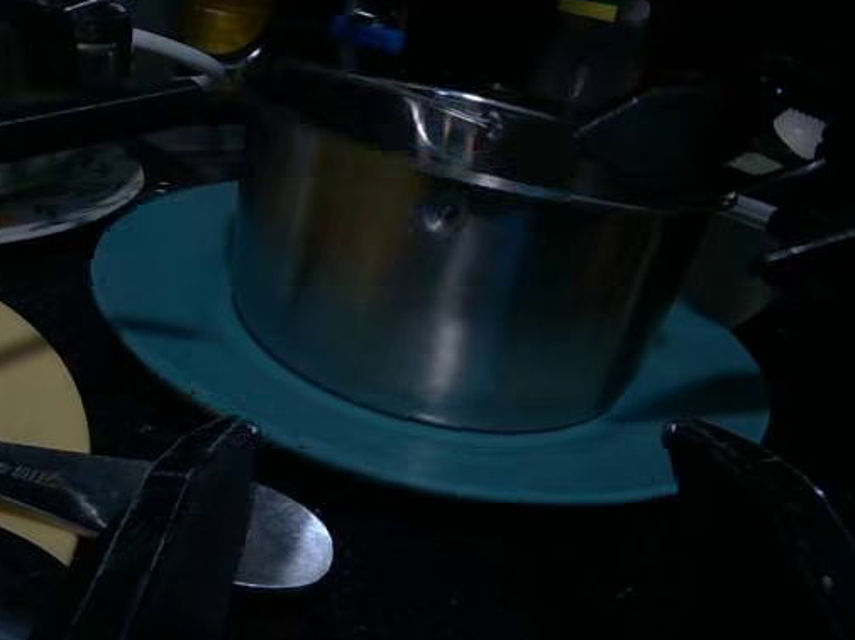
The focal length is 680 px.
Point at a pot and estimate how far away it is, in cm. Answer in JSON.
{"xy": [444, 261], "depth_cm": 16.7}
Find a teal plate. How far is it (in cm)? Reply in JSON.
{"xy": [161, 281], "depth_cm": 21.0}
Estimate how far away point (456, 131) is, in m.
0.258
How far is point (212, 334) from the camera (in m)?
0.199
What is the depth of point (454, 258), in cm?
16.6
